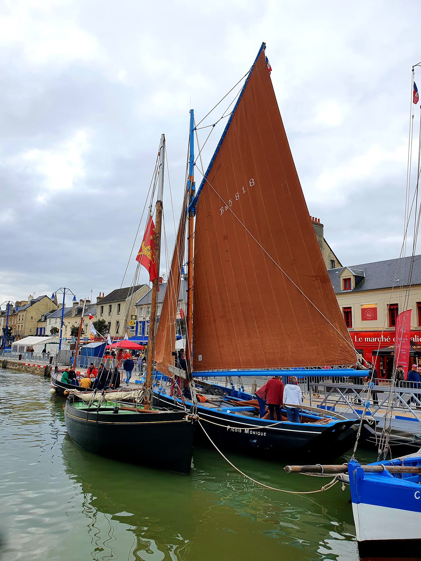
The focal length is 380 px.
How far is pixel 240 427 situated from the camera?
33.2 feet

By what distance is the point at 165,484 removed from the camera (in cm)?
842

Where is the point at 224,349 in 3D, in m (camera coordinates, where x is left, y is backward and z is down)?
(-0.44, -11.59, 2.12)

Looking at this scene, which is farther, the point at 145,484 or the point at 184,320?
the point at 184,320

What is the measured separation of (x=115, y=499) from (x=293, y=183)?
8.82 meters

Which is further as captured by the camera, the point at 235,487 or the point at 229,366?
the point at 229,366

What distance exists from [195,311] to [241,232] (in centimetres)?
313

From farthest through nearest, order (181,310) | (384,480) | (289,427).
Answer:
(181,310) > (289,427) > (384,480)

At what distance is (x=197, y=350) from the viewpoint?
12438mm

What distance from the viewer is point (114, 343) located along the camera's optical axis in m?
25.2

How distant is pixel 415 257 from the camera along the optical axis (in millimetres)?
28891

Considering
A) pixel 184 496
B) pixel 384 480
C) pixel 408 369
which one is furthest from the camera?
pixel 408 369

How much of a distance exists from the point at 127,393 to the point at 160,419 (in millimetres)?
3920

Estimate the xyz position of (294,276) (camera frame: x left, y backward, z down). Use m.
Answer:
(-2.27, -10.26, -0.11)

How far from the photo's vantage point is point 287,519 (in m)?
6.93

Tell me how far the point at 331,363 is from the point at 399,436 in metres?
3.82

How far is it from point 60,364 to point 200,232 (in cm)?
3154

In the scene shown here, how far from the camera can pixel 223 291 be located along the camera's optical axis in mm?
11742

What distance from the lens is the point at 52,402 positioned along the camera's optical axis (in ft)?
69.5

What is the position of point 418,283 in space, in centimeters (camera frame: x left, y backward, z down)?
(-1384, -2525, 19)

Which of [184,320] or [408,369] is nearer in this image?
[184,320]

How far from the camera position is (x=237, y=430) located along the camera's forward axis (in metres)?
10.2

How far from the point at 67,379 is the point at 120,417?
14142 mm
